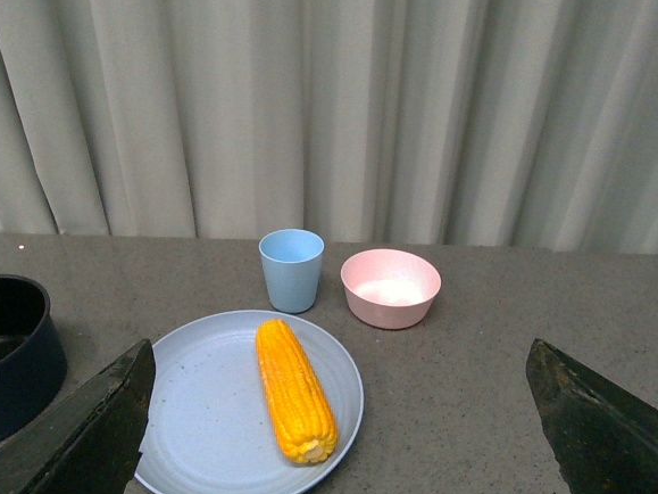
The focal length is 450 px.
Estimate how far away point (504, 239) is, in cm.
71.2
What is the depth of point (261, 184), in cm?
67.2
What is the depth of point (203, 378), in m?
0.46
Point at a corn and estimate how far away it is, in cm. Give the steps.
Position in the image: (300, 413)
Edges: (266, 399), (320, 383)
Size in the image = sqrt((320 - 266)^2 + (399 - 383)^2) = 56 px
Real size: about 4.9 cm
Depth = focal length * real size / size in the image = 450 * 4.9 / 56 = 39.4 cm
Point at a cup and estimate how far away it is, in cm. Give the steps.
Position in the image: (290, 252)
Edges: (264, 270), (321, 270)
Size in the image = 321 - 264 = 57 px
Real size: about 6.7 cm
Depth = focal length * real size / size in the image = 450 * 6.7 / 57 = 52.9 cm
